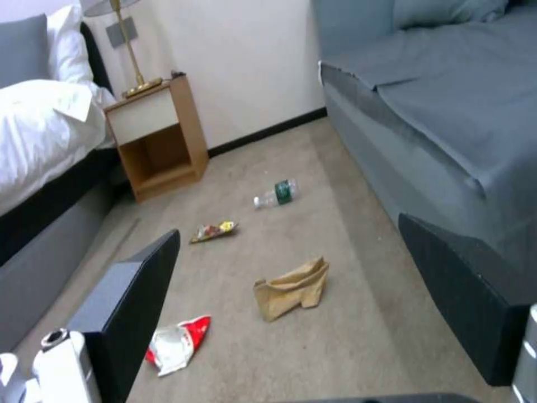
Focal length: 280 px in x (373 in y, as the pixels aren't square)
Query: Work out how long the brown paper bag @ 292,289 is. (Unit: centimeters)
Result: Roughly 17.3 cm
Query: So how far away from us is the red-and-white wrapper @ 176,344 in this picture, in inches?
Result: Roughly 25.8 in
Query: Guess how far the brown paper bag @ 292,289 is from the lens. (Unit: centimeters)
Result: Roughly 66.2 cm
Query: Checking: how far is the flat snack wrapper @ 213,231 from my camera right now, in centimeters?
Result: Roughly 105.8 cm
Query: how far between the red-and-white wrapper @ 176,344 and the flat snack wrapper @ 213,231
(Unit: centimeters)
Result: Roughly 43.5 cm
